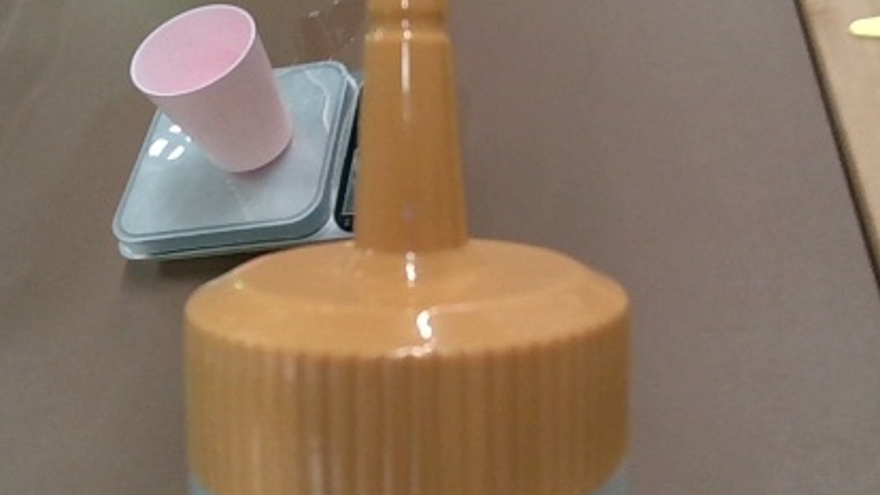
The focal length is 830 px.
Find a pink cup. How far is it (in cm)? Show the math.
Pixel: (202, 64)
Endpoints: (166, 24), (286, 144)
Size in pixels = sqrt((286 - 166)^2 + (144 - 24)^2) = 170 px
Actual size ≈ 10.1 cm
Distance = focal length * actual size / size in pixels = 830 * 10.1 / 170 = 49.3 cm
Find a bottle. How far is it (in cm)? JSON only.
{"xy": [404, 391], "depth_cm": 7.5}
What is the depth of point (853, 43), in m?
0.504
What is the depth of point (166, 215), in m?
0.522
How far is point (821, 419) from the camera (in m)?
0.391
